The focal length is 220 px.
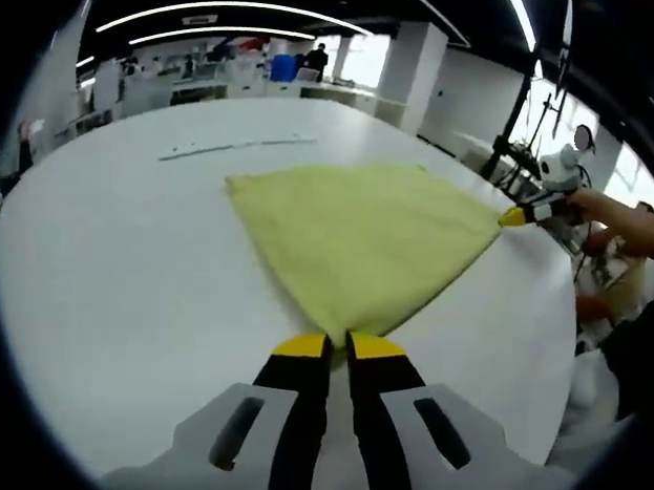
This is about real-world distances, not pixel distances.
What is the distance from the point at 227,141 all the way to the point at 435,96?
5.09m

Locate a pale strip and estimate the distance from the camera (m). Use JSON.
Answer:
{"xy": [238, 146], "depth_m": 0.321}

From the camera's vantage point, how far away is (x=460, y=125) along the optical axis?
3.46 m

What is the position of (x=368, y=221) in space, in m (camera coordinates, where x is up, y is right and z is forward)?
(0.023, 0.041, 0.214)

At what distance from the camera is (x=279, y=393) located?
63mm

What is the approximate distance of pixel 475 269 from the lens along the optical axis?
0.660ft

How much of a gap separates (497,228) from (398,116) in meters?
3.99

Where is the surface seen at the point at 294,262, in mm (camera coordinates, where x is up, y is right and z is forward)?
(-13, -24, 161)

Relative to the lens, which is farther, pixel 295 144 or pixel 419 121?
pixel 419 121

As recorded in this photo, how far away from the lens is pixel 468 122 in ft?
10.78

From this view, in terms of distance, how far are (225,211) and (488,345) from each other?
263mm

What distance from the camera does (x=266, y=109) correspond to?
57.1 cm

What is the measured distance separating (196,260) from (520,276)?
0.36 metres

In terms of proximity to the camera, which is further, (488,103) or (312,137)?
(488,103)

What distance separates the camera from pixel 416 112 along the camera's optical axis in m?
3.50

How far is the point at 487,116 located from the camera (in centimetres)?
293.2

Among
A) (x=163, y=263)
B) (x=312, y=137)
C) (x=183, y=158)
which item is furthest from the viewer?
(x=312, y=137)

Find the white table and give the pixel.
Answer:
(119, 265)

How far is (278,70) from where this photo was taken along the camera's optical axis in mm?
1862
